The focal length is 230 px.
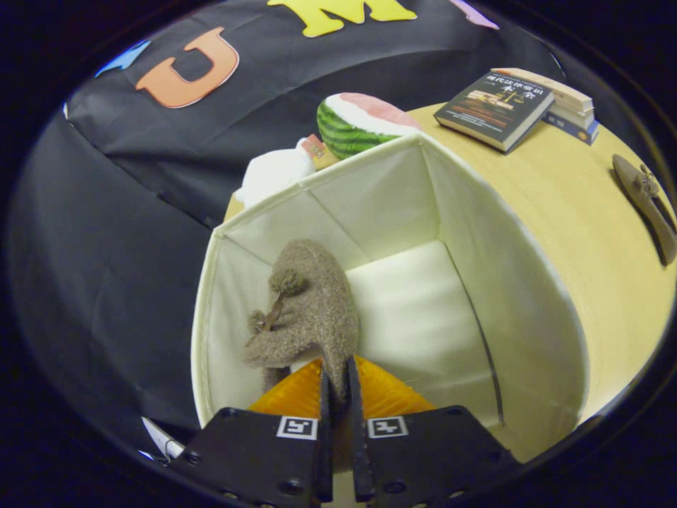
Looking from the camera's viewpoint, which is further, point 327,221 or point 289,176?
point 289,176

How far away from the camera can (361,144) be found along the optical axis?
0.920 feet

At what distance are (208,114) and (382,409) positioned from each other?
76.4 cm

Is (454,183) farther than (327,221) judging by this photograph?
No

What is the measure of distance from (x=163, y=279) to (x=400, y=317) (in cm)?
72.2

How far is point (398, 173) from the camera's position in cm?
16.0

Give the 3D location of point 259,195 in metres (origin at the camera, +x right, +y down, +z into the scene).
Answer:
(-0.123, -0.105, 0.330)

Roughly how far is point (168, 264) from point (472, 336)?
809mm

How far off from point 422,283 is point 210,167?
0.718 m

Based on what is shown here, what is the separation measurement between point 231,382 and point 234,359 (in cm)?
2.3

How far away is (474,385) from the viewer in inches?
5.65

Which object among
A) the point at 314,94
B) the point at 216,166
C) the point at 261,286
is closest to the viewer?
the point at 261,286

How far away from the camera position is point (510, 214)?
0.079 m

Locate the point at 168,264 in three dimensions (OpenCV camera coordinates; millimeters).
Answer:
(-562, 38, 595)

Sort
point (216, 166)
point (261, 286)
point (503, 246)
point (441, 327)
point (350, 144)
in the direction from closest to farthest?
1. point (503, 246)
2. point (441, 327)
3. point (261, 286)
4. point (350, 144)
5. point (216, 166)

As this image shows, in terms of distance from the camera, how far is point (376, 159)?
148 millimetres

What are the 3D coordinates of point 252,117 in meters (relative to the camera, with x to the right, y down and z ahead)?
(-0.246, -0.442, 0.494)

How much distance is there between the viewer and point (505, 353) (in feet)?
0.388

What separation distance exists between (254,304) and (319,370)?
11.1 centimetres

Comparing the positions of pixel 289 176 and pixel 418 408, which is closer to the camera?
pixel 418 408

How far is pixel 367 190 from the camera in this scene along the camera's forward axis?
0.173 meters

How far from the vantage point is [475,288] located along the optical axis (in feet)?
0.546

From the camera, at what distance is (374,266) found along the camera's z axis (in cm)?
26.8
